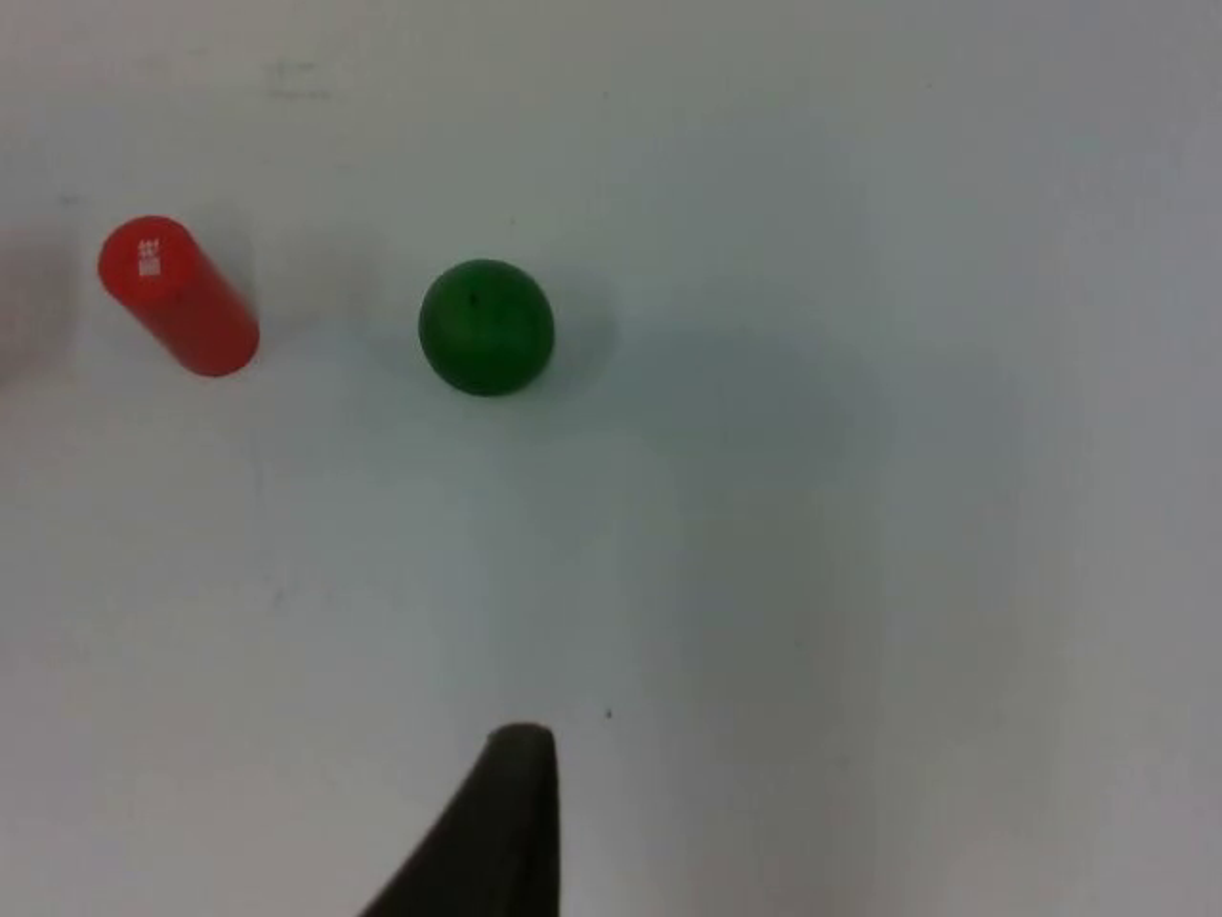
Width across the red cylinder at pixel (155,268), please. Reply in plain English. I'd put it at 1.1 inches.
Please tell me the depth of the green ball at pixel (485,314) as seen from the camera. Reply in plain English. 14.3 inches, roughly.
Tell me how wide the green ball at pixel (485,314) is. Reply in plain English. It measures about 1.7 inches.
